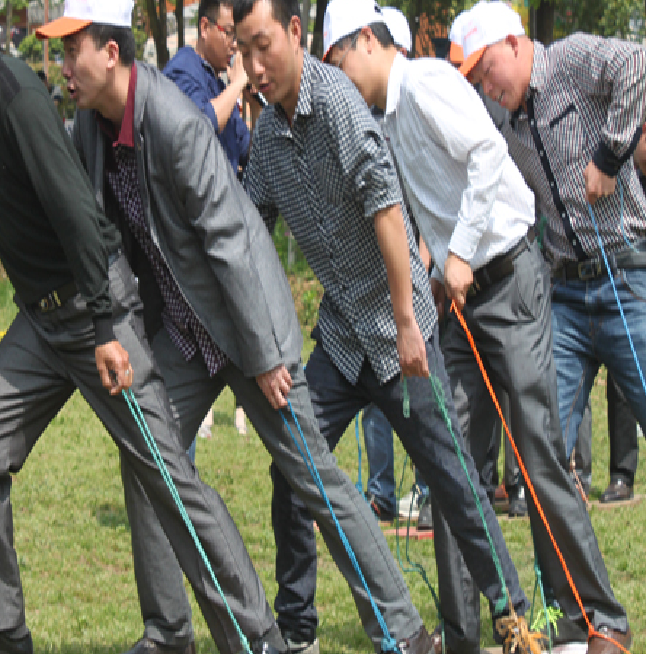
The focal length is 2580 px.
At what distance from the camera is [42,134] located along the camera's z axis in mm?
8003

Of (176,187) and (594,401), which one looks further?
(594,401)

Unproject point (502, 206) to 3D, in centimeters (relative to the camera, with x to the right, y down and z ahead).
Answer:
(65, -44, 934)

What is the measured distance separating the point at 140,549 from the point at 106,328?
1237 mm

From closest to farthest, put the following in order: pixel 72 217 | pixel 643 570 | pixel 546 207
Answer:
pixel 72 217, pixel 546 207, pixel 643 570

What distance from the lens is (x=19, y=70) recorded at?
831 centimetres

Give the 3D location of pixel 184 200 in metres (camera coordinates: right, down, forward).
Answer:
(-0.44, -0.40, 8.12)

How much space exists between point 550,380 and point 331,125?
1433 mm

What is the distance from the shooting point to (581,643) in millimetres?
9454

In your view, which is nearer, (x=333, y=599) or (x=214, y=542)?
(x=214, y=542)

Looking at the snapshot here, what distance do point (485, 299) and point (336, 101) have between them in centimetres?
128

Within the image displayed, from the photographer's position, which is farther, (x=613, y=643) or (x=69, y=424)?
(x=69, y=424)

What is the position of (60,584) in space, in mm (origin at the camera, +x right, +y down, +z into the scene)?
(-1232, 1208, 12104)

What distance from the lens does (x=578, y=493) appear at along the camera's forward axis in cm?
930

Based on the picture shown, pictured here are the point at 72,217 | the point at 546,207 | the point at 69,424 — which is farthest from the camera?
the point at 69,424

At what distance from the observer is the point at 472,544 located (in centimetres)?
895

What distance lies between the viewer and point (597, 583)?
30.1ft

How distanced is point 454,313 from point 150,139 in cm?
206

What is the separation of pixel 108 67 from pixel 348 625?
11.2 ft

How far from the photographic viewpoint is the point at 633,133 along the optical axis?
932cm

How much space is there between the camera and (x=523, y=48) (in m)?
9.72

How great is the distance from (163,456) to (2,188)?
102cm

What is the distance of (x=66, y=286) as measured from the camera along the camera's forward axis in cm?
842
